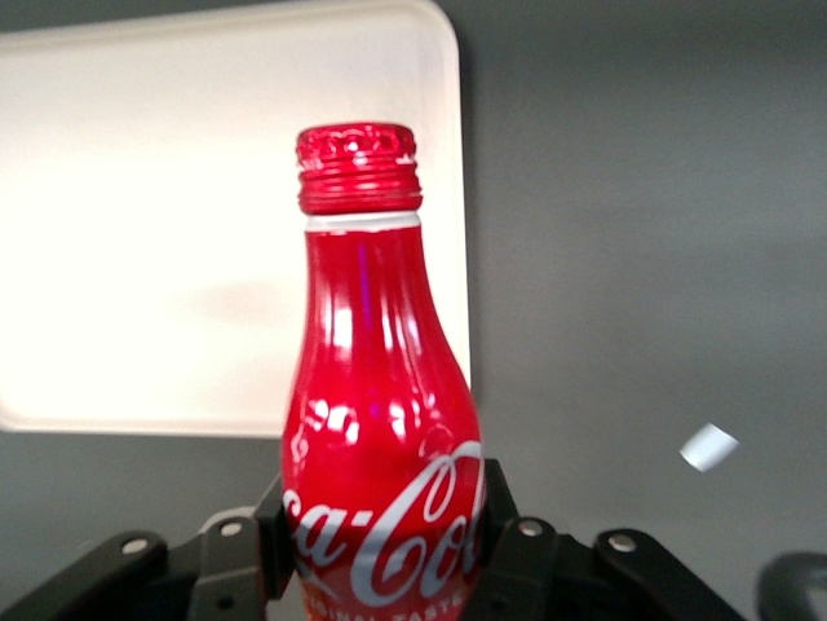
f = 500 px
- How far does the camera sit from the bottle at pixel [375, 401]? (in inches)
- 3.9 inches.
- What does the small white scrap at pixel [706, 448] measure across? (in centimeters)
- 3.0 centimeters.
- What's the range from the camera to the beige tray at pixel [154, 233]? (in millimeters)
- 327 millimeters.
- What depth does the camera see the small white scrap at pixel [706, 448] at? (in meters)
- 0.311 meters.
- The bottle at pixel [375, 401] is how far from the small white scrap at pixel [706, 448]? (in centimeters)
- 29.3 centimeters.
